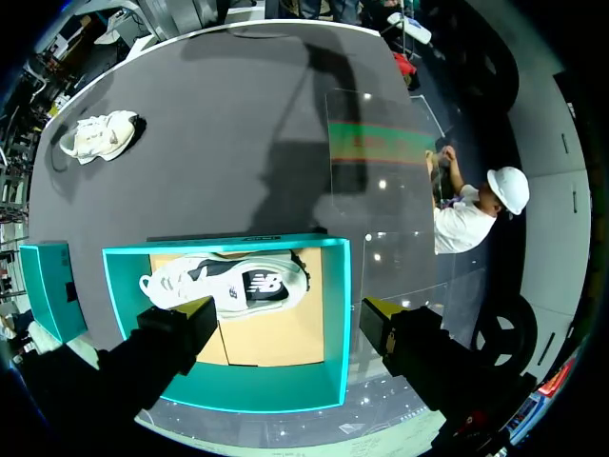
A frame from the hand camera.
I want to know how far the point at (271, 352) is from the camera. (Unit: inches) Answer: 14.3 inches
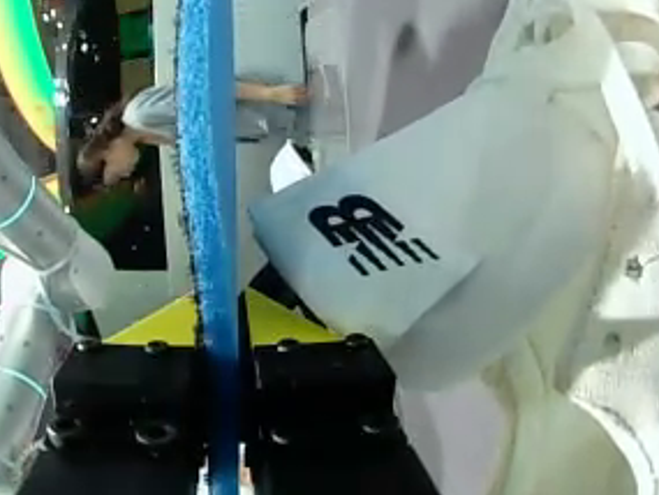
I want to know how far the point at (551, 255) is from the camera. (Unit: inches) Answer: 3.7 inches
